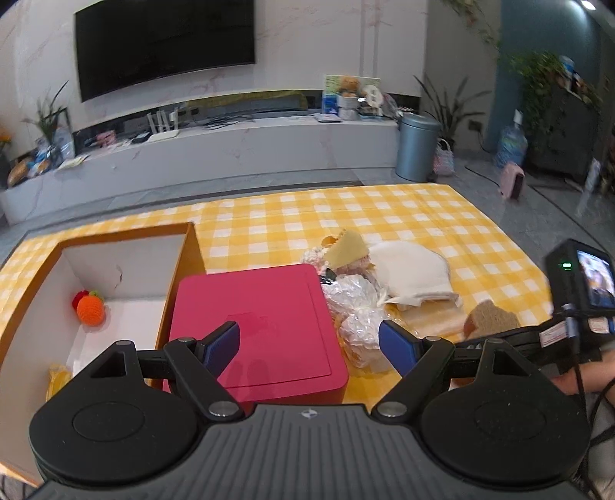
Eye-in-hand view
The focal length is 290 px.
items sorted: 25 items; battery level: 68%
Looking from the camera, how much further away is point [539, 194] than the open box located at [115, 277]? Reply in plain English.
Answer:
by 137 cm
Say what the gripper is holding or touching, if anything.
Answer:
The gripper doesn't appear to be holding anything.
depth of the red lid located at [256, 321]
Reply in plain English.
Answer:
20 cm, roughly.
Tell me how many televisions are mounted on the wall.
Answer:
There is one television on the wall.
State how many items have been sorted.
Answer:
25 items
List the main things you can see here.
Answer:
I can see a red box, an open box with a small orange object inside, crumpled clear plastic, white cloth, a checkered tablecloth, a wall-mounted screen, a grey bin, potted plants and a water bottle.
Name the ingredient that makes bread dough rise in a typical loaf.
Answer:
Yeast
